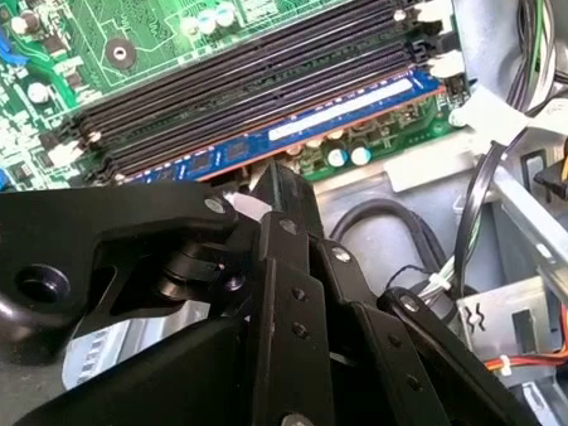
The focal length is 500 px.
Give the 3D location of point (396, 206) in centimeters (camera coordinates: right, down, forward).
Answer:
(5.3, -0.3, 24.1)

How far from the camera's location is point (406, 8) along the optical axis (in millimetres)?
177

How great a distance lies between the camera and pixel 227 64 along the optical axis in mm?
192

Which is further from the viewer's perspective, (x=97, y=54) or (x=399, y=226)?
(x=399, y=226)

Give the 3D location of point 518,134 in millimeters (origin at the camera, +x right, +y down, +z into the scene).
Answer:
(89, -30, 191)

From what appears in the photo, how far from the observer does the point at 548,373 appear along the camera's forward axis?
9.04 inches

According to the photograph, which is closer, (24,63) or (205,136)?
(24,63)

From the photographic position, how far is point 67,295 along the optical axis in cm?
6.9

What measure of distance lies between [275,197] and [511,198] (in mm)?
99

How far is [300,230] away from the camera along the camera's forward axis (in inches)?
4.87

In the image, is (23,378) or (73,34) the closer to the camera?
(23,378)

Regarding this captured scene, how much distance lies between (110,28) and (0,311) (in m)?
0.154

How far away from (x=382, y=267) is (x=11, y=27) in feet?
0.658

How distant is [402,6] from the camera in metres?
0.179

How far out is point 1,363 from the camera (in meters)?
0.065

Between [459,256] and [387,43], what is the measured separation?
0.289 ft

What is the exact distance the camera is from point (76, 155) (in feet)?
0.642

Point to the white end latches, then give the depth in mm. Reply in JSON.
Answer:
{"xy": [442, 62], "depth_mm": 183}
